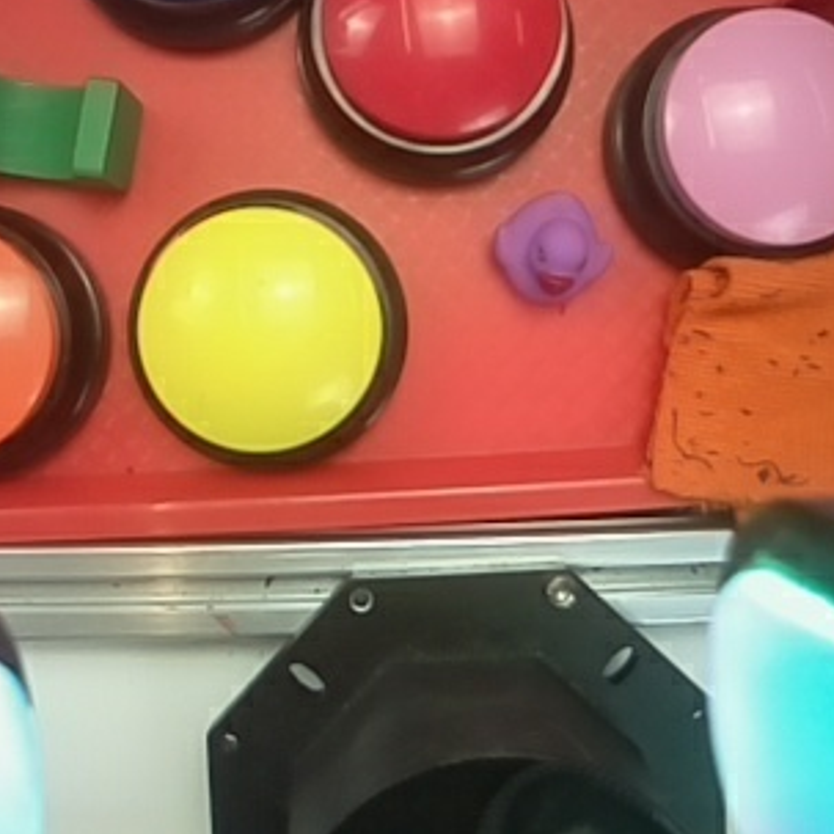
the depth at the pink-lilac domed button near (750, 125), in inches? 10.0
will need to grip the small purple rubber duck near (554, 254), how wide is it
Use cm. 3.1
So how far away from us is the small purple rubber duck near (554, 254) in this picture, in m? 0.263
